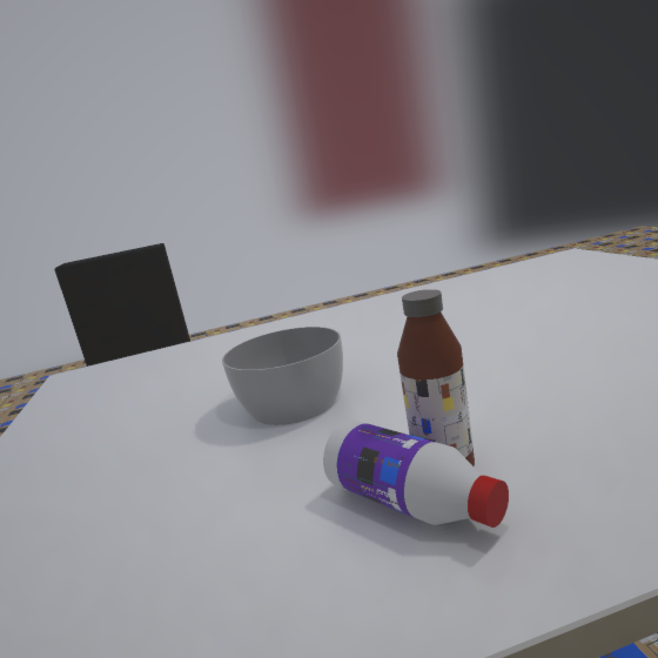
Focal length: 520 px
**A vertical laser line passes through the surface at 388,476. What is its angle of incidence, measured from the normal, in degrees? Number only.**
63

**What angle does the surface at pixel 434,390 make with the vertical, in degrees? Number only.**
0

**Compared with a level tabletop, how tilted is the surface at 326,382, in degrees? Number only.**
78

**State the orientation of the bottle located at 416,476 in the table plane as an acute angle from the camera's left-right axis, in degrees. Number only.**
45

